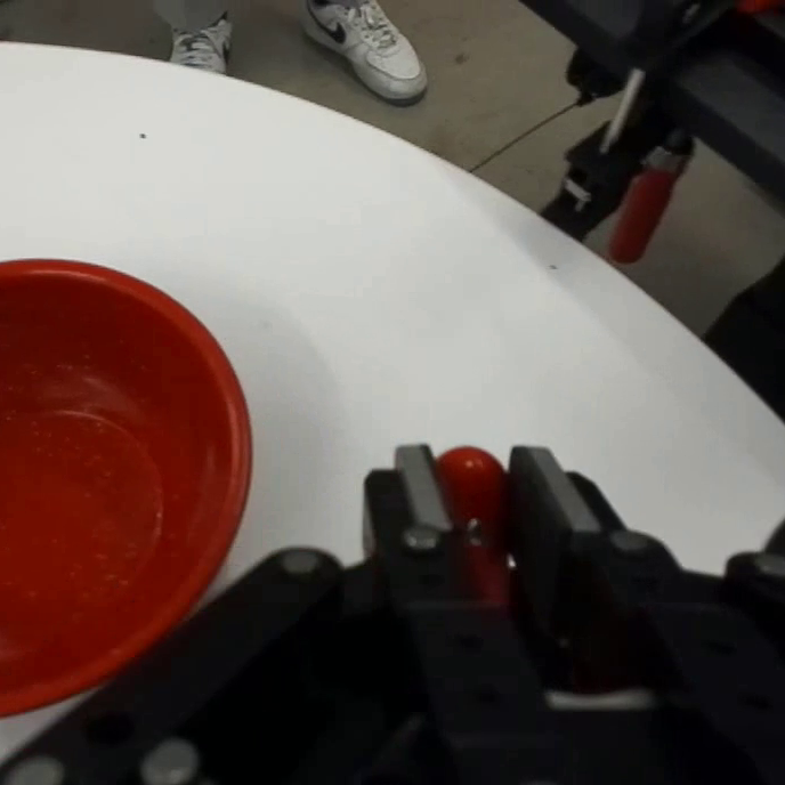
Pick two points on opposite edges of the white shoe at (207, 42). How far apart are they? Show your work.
Actual span ≈ 9.9 cm
Opposite edges: (173, 39), (229, 45)
Span in the image = √((229 - 173)² + (45 - 39)²) = 56 px
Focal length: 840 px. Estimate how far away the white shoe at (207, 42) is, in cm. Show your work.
Distance = focal length · actual span / span in the image = 840 · 9.9 / 56 = 148.5 cm
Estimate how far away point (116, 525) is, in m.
0.32
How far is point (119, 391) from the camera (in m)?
0.34
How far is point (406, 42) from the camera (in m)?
1.46
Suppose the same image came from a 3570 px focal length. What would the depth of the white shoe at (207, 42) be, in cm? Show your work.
Distance = focal length · actual span / span in the image = 3570 · 9.9 / 56 = 631.1 cm
